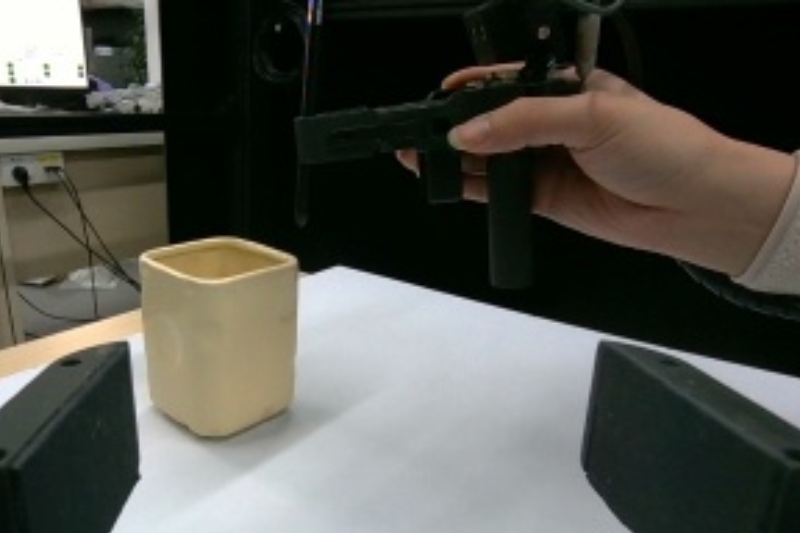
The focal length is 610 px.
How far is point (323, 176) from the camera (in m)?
1.419
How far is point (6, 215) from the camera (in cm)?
155.9
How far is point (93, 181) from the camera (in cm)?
167.7
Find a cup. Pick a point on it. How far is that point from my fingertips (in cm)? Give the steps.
Where the fingertips would meet: at (365, 373), depth: about 11.4 cm
Cup: at (220, 334), depth: about 35.0 cm
Ahead = object depth - fingertip depth = 35.0 - 11.4 = 23.6 cm
Right of the fingertips: about -6.3 cm
Down from the fingertips: about -0.7 cm
Total distance = sqrt(ahead^2 + right^2 + down^2) = sqrt(23.6^2 + (-6.3)^2 + (-0.7)^2) = 24.4 cm
